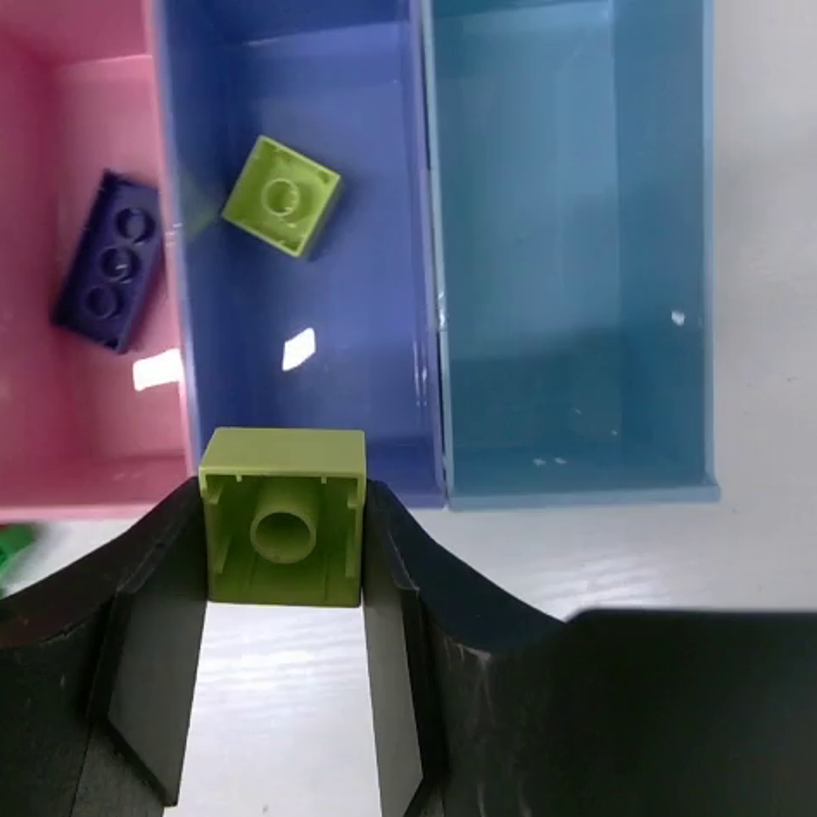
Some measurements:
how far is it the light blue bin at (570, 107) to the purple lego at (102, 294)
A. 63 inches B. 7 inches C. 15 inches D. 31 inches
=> B
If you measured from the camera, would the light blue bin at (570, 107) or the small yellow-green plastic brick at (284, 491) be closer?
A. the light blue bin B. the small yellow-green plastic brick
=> B
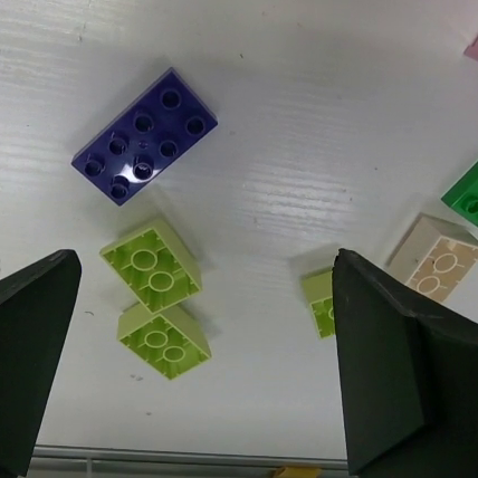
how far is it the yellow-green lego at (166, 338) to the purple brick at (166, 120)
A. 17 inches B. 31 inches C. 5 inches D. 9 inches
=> C
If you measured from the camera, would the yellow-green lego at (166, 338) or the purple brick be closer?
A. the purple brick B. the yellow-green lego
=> A
